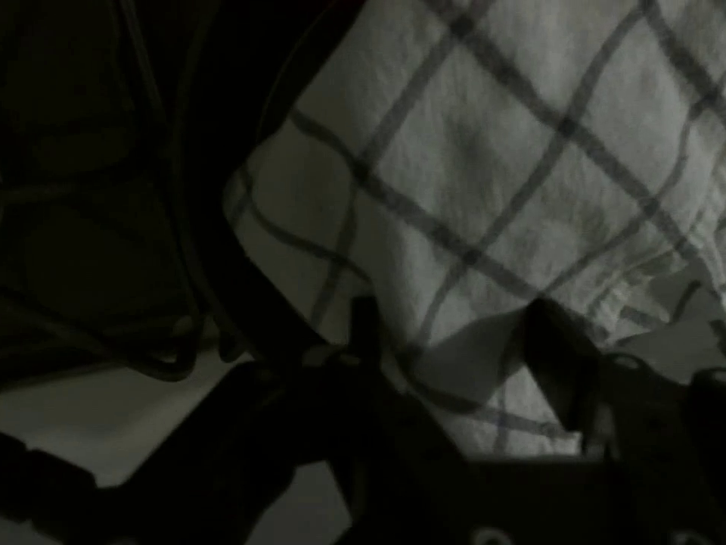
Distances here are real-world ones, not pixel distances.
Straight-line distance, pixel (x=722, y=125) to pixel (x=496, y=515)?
145 mm

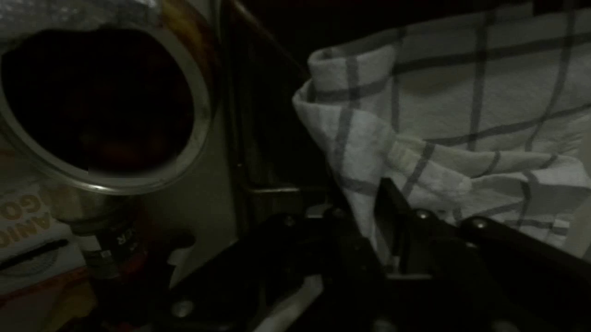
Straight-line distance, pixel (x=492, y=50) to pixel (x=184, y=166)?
158 mm

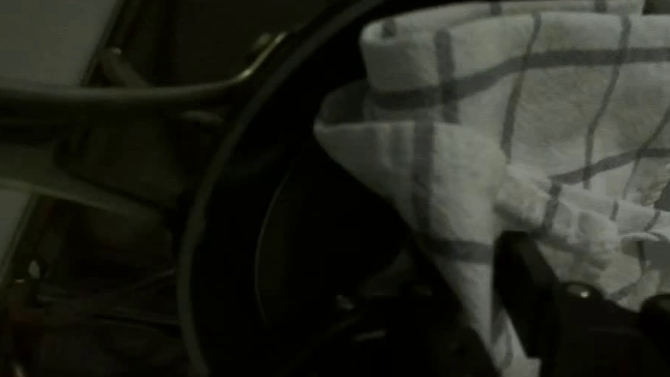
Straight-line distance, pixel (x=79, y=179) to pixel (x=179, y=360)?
197 mm

